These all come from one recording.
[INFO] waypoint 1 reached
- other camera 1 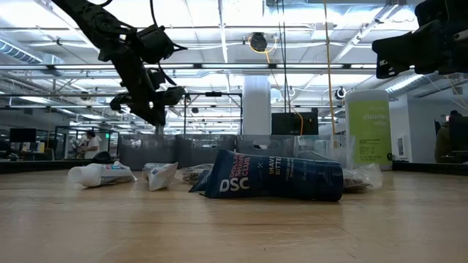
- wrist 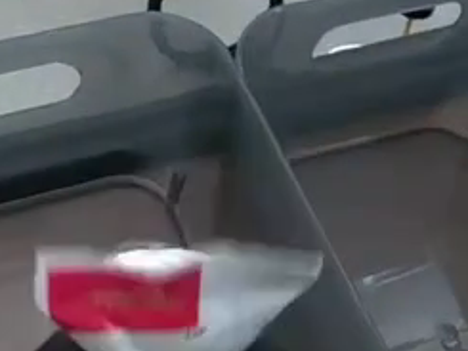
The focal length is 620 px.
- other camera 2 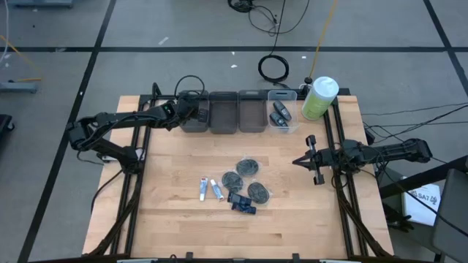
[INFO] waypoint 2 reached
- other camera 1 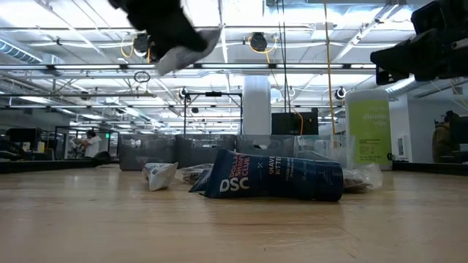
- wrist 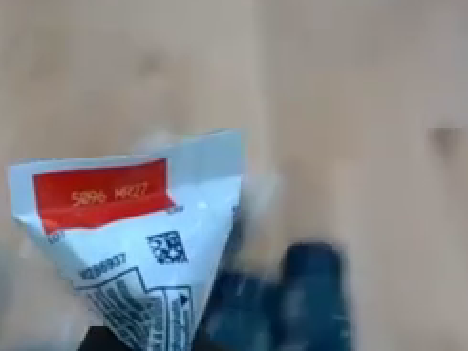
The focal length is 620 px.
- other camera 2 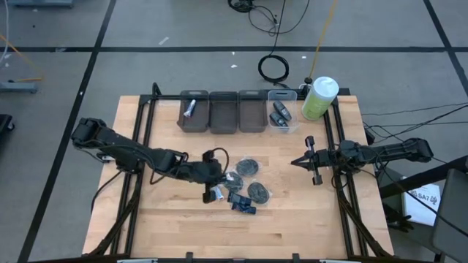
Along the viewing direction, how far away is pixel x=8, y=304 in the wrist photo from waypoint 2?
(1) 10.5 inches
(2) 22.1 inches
(1) 10.5 inches
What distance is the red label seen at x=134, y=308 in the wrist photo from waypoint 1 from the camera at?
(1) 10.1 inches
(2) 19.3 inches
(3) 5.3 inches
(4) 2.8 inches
(4) 2.8 inches
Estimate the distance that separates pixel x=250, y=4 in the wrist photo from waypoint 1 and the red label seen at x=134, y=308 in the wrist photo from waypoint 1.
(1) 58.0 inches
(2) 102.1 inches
(1) 58.0 inches
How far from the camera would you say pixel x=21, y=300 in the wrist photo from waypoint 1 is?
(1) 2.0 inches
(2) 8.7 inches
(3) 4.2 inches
(2) 8.7 inches
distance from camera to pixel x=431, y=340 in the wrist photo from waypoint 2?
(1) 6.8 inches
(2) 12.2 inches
(2) 12.2 inches
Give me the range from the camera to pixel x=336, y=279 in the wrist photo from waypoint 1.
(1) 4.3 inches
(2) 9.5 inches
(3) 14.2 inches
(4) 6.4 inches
(4) 6.4 inches
